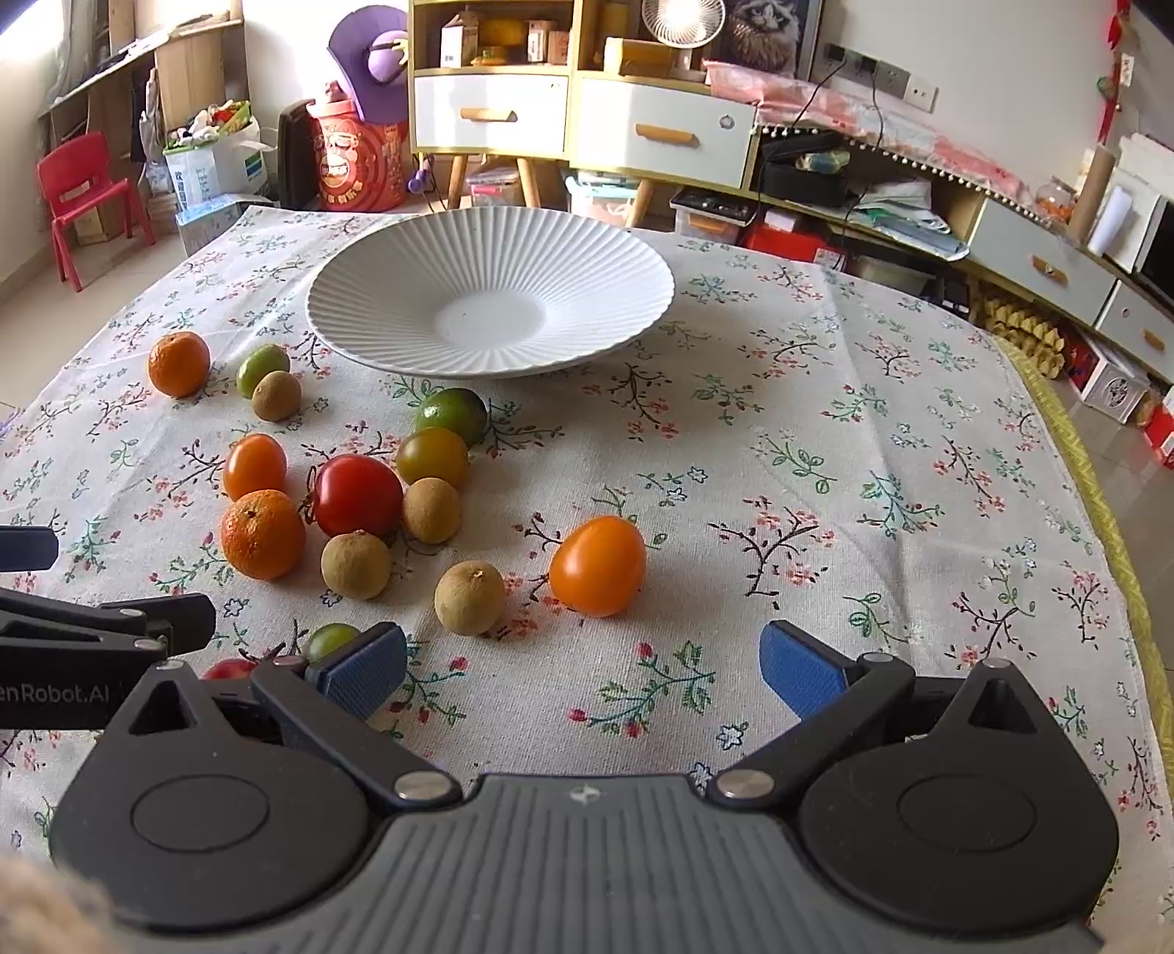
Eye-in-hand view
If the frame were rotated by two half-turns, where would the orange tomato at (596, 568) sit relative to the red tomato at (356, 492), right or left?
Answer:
Right
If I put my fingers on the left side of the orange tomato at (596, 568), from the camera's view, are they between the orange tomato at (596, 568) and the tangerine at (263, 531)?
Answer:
Yes
